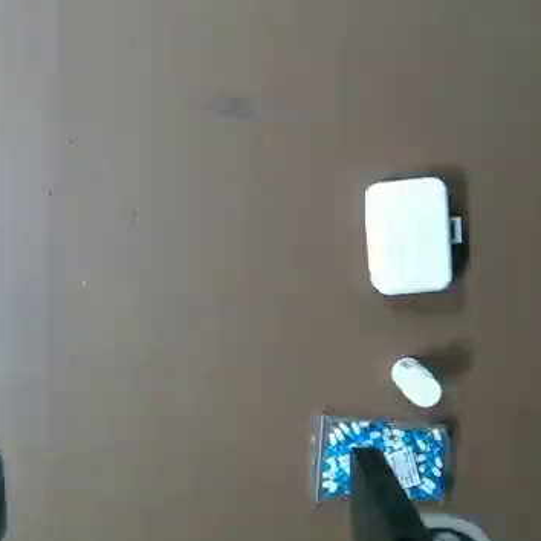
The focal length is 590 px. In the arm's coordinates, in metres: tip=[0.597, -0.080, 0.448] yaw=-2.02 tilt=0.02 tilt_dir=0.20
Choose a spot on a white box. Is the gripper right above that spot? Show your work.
White box: at (410, 237)
Spot straight below the gripper: (212, 258)
Offset right in the picture ~ 0.185 m
Offset up in the picture ~ 0.022 m
Picture right, in the arm's axes = (cos(yaw), sin(yaw)) = (cos(-2.02), sin(-2.02)) = (-0.434, -0.901)
Picture up, in the arm's axes = (-sin(yaw), cos(yaw)) = (0.901, -0.434)
Move = offset right * picture right + offset up * picture up = 0.185 * (-0.434, -0.901) + 0.022 * (0.901, -0.434) = (-0.060, -0.176) m
Target = tip + move = (0.597, -0.080) + (-0.060, -0.176) = (0.537, -0.256) m
Length of the move = sqrt((-0.060)**2 + (-0.176)**2) = 0.186 m
Lined up (within 0.02 m)? 0.186 >= 0.02, so no
